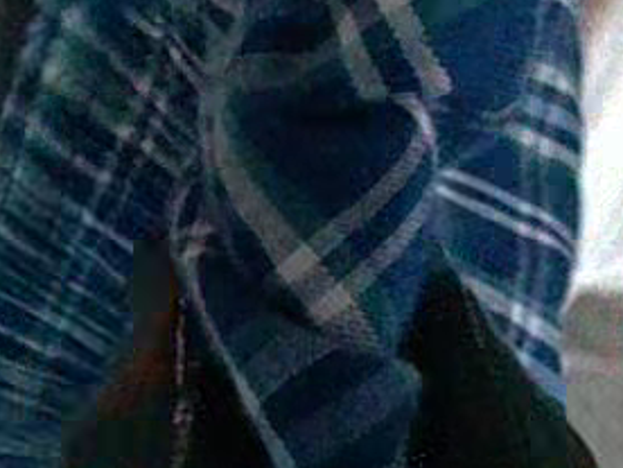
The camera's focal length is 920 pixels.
Input: Is the spot at pixel (262, 387) farther from the camera than the spot at pixel (127, 87), or is it the other way around? Answer in JSON.
Output: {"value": "spot at pixel (127, 87)"}
Input: Is the spot at pixel (143, 202) farther from the camera than the spot at pixel (314, 423), or is it the other way around? Answer in JSON.
Output: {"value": "spot at pixel (143, 202)"}
Input: Need depth of the spot at pixel (328, 387) from the camera. Measure in cm. Answer in JSON.
Output: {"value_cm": 6.3}
Input: Tell me the distance between the spot at pixel (328, 387) and the spot at pixel (224, 435). Measure in cm. Answer in JSON.
Output: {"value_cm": 0.8}
Input: So how far away from us is the spot at pixel (224, 435) in this picture, in cm? Answer in JSON.
Output: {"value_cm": 6.1}
Input: Find the real distance, not the image one, between the spot at pixel (177, 288) and the spot at pixel (314, 423). Measure in cm. Answer in JSON.
Output: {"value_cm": 1.5}
